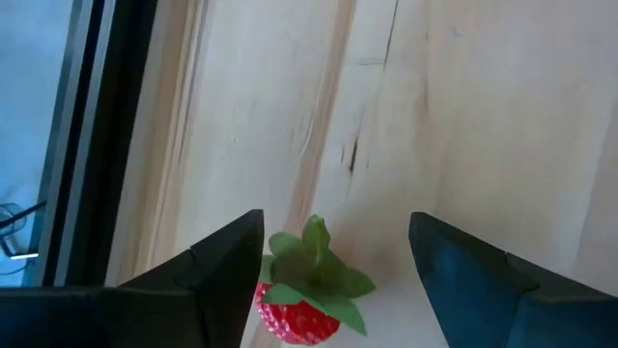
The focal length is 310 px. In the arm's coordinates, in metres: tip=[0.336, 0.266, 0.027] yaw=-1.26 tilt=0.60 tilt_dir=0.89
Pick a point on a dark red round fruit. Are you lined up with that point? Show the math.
Dark red round fruit: at (296, 323)
Where the gripper would land, going straight down: (344, 230)
Offset right in the image ≈ -0.007 m
Offset up in the image ≈ -0.026 m
Image right, in the arm's axes = (cos(yaw), sin(yaw)) = (cos(-1.26), sin(-1.26)) = (0.306, -0.952)
Image up, in the arm's axes = (-sin(yaw), cos(yaw)) = (0.952, 0.306)
Move = offset right · image right + offset up · image up = -0.007 · (0.306, -0.952) + (-0.026) · (0.952, 0.306) = (-0.027, -0.001) m
New position = tip + move = (0.336, 0.266) + (-0.027, -0.001) = (0.309, 0.265) m
Length of the move = √((-0.027)² + (-0.001)²) = 0.027 m
Lined up (within 0.02 m)? 0.027 ≥ 0.02, so no
